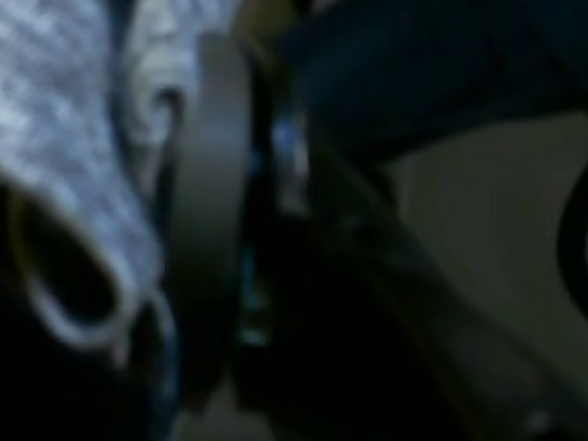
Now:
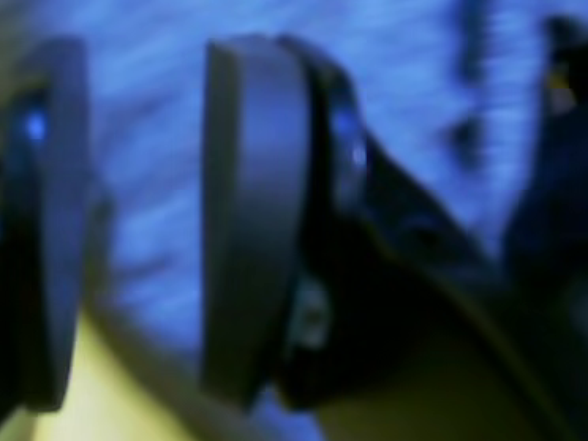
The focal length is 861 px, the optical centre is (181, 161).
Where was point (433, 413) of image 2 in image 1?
on the gripper
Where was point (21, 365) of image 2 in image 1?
on the gripper
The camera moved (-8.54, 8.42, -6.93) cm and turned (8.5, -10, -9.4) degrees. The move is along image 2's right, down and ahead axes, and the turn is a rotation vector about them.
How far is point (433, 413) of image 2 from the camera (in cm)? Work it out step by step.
Same point in image 1: it moves with the camera, so can't triangulate
Estimated depth ≈ 7.6 cm
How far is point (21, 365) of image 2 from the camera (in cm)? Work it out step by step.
Same point in image 1: it moves with the camera, so can't triangulate
Estimated depth ≈ 10.1 cm
